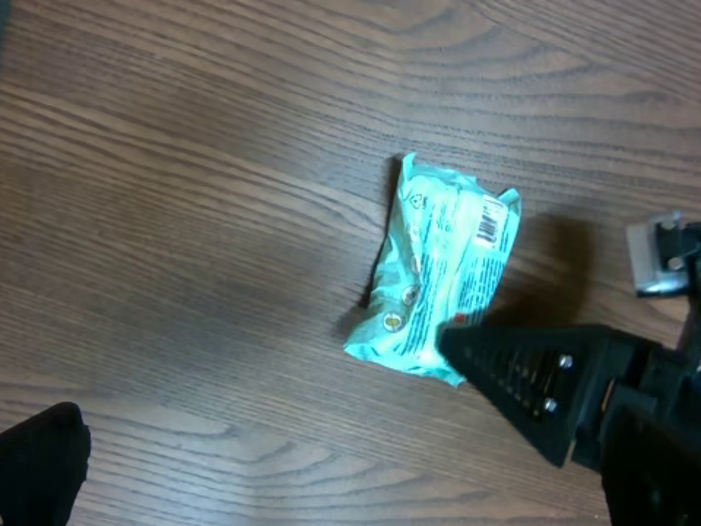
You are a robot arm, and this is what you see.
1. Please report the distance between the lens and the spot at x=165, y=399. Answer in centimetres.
approximately 29.1 cm
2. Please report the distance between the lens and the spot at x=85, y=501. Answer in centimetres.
approximately 29.4 cm
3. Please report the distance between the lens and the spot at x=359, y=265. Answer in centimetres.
approximately 29.5 cm
